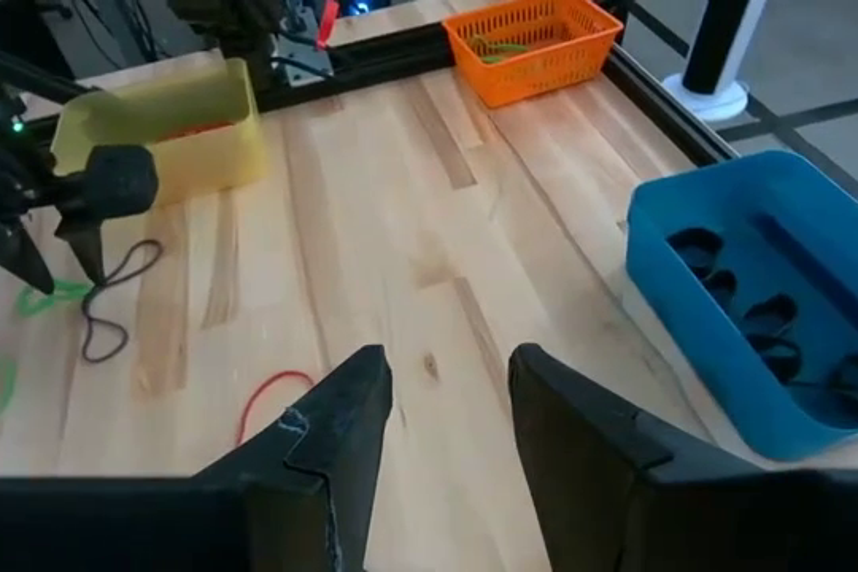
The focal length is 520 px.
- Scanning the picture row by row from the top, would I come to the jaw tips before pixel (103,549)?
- Yes.
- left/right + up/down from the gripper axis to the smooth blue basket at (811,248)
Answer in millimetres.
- Shift 270 mm to the right and 48 mm down.
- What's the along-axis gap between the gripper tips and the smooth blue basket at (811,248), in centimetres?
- It's 24.6 cm.
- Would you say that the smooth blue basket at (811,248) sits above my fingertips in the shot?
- Yes.
